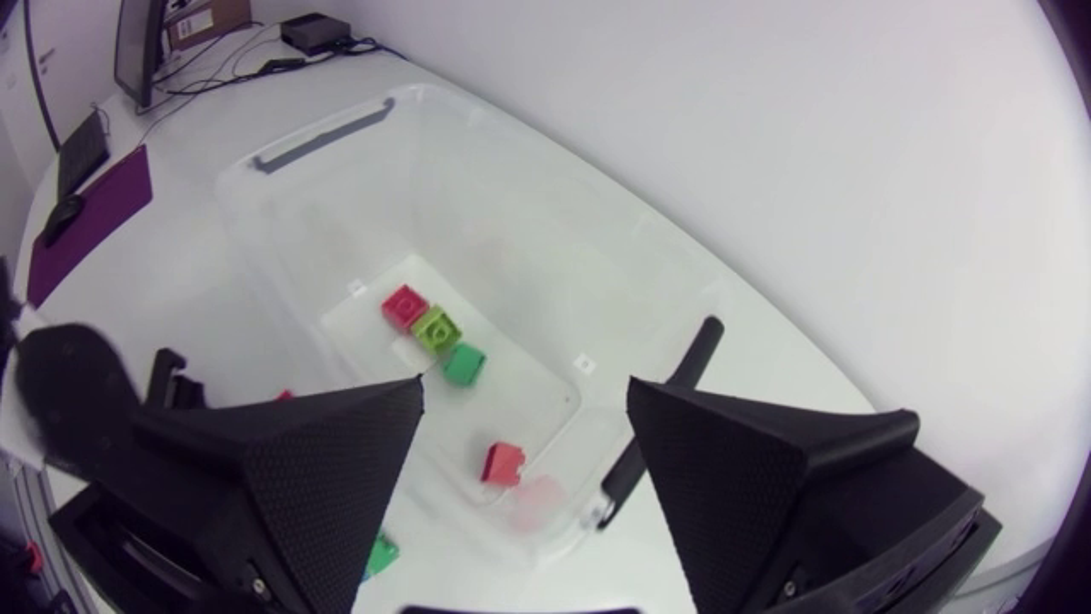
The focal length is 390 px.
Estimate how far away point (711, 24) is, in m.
0.329
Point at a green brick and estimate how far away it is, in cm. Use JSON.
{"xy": [437, 333], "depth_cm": 31.9}
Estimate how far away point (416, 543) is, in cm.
23.5
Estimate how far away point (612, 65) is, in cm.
44.8
